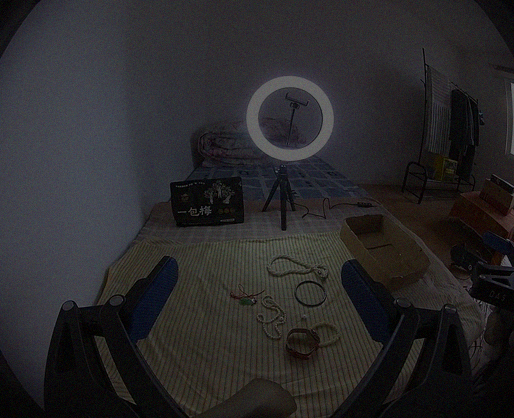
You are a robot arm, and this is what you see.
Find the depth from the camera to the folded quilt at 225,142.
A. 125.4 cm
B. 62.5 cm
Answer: A
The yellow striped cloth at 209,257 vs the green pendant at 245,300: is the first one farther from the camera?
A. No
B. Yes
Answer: B
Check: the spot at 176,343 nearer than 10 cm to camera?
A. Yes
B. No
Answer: B
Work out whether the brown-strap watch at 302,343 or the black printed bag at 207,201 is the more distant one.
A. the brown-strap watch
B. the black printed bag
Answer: B
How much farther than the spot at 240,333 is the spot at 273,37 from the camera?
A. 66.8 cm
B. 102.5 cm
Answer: B
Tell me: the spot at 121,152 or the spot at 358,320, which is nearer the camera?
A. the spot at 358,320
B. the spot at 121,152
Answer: A
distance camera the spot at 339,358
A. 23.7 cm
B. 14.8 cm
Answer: A
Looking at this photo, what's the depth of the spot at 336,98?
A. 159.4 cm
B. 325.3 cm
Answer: A
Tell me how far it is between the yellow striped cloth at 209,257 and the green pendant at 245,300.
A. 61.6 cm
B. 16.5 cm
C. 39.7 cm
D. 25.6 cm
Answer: B
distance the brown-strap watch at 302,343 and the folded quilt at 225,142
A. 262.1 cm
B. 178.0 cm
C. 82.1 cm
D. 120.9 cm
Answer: D
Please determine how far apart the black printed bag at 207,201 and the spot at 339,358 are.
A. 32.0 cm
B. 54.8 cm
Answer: B
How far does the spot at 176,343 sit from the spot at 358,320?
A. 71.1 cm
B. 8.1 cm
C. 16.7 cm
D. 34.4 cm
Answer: D
